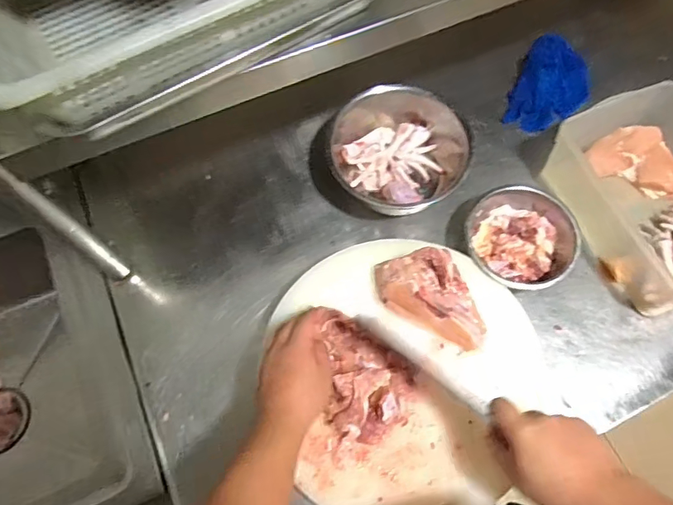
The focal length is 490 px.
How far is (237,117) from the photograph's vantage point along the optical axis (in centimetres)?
83.0

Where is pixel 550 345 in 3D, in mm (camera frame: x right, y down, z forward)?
(309, 134, 681)

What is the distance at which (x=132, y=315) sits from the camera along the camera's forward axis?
73.3 cm

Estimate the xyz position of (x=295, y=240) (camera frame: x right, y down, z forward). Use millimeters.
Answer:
(-64, -19, 772)

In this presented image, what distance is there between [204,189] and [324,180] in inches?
7.65

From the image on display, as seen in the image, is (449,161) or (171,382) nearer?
(171,382)

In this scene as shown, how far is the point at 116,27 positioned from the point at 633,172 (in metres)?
0.76

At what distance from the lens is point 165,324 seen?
72.6 centimetres

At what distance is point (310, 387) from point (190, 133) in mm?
489

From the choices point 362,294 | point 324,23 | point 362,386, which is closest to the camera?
point 324,23

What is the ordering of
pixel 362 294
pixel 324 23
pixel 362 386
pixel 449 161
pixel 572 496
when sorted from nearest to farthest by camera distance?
1. pixel 572 496
2. pixel 324 23
3. pixel 362 386
4. pixel 362 294
5. pixel 449 161

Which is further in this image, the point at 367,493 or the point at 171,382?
the point at 171,382

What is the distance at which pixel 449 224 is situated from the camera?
75.9 centimetres

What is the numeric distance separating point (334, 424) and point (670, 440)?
1475 mm

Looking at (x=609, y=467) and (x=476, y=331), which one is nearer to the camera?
(x=609, y=467)

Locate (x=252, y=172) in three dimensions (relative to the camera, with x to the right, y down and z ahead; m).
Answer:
(-0.138, -0.133, 0.816)

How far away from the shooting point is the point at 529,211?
734 millimetres

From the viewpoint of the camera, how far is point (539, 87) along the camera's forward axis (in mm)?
831

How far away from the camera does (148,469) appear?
2.130ft

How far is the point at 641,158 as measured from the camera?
2.490 feet

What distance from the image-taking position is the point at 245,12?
0.45 meters

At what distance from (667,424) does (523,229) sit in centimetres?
127.4

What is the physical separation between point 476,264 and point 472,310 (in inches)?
2.96
